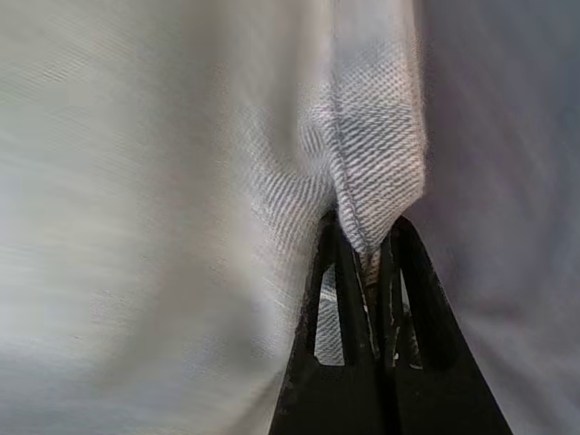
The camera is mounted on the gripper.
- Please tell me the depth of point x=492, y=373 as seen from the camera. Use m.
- Roughly 0.138 meters.
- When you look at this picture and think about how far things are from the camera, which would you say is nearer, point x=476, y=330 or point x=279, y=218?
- Point x=279, y=218.
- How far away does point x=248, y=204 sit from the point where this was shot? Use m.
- Roughly 0.123 meters.
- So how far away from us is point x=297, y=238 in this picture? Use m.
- Roughly 0.115 meters.
